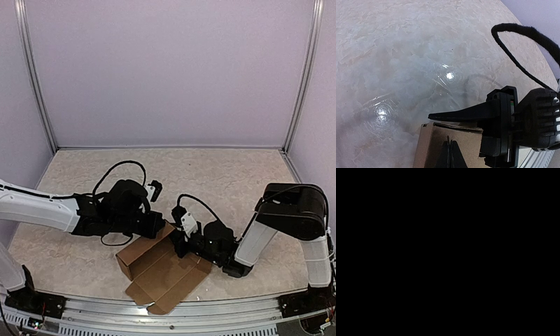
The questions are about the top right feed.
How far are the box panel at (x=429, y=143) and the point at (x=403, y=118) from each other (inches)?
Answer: 3.7 in
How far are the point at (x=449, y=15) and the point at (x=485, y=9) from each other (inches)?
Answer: 6.7 in
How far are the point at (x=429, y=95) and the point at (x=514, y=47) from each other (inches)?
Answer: 12.2 in
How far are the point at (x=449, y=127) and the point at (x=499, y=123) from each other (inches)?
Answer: 2.0 in
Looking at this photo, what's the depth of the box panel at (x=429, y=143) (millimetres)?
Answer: 97 mm
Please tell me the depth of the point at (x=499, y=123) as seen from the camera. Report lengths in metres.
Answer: 0.114 m
